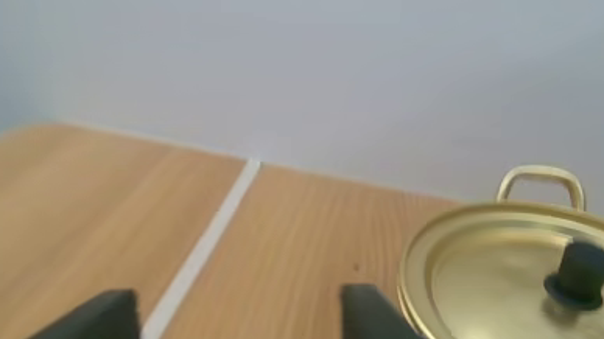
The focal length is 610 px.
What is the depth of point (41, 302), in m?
0.361
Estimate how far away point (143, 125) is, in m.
0.549
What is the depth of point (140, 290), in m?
0.380
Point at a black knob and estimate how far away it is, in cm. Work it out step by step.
Position in the image: (578, 274)
Edge pixels: (563, 306), (600, 247)
Span in the image = sqrt((600 - 563)**2 + (306 - 247)**2) = 70 px
True span ~ 3.3 cm
Depth = focal length * true span / span in the image = 610 * 3.3 / 70 = 28.8 cm
